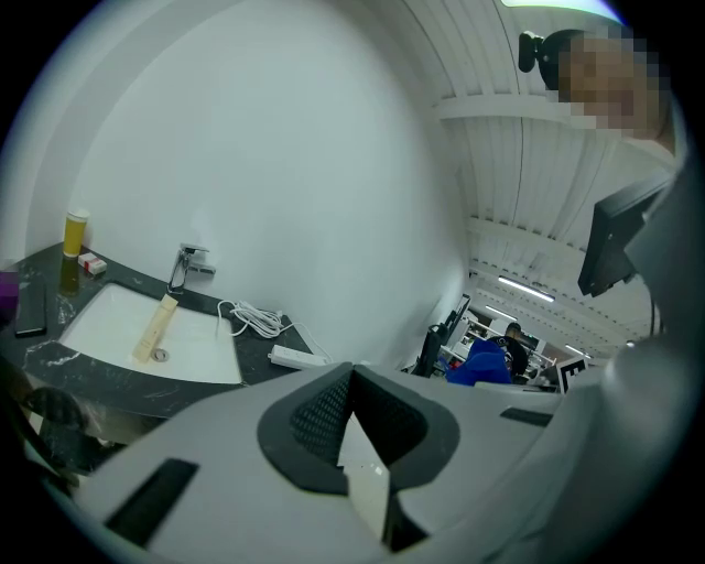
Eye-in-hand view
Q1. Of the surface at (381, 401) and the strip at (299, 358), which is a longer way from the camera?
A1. the strip at (299, 358)

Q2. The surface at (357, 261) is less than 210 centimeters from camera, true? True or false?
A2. true

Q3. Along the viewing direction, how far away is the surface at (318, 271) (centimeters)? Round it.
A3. 117 centimeters

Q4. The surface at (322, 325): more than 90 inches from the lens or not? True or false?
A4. false

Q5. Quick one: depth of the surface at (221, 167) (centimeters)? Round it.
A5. 56 centimeters

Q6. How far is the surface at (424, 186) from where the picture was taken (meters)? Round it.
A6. 1.63 meters

